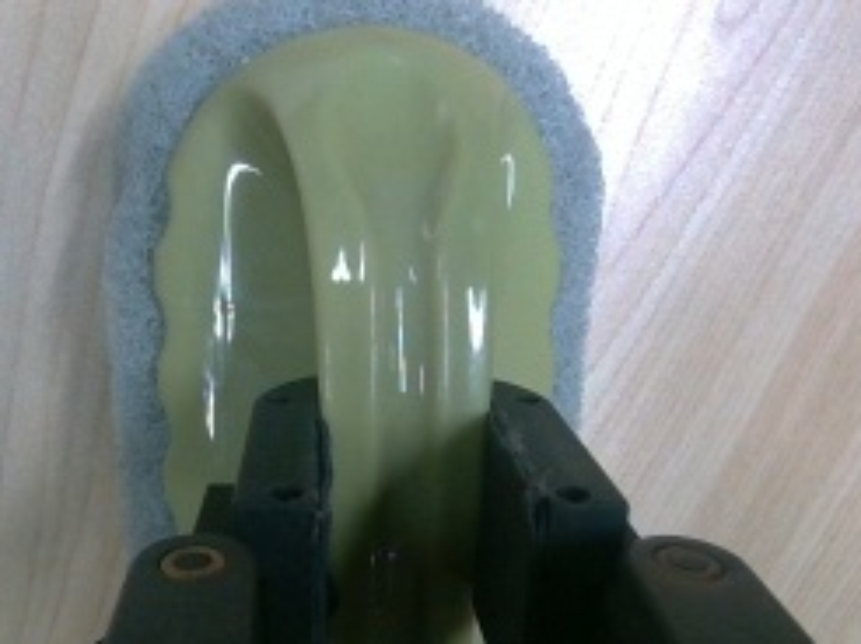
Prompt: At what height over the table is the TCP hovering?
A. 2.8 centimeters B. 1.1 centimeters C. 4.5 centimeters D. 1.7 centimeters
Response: C

